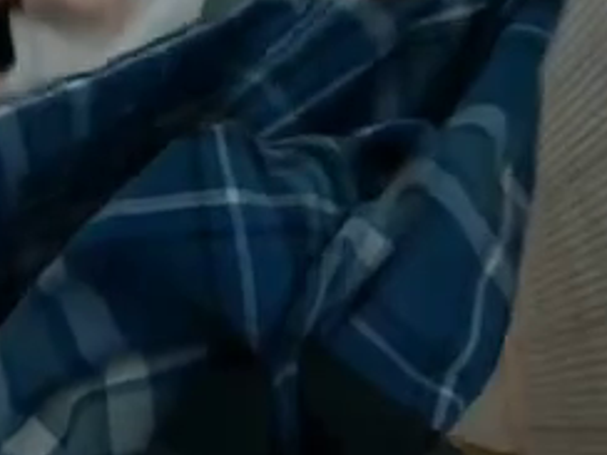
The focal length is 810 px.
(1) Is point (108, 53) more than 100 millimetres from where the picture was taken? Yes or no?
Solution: yes
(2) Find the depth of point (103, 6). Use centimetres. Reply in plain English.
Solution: Seen from the camera, point (103, 6) lies at a depth of 23.7 centimetres.
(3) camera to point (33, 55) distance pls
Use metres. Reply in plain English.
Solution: The distance from the camera to point (33, 55) is 0.229 metres.
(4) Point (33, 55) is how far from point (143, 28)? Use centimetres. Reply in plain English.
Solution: Between point (143, 28) and point (33, 55), the distance is 3.5 centimetres.
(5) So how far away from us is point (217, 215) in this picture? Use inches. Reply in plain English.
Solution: The distance between the lens and point (217, 215) is 4.3 inches.
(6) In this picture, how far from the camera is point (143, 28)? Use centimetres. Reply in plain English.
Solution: Relative to the camera, point (143, 28) sits at a depth of 24.4 centimetres.
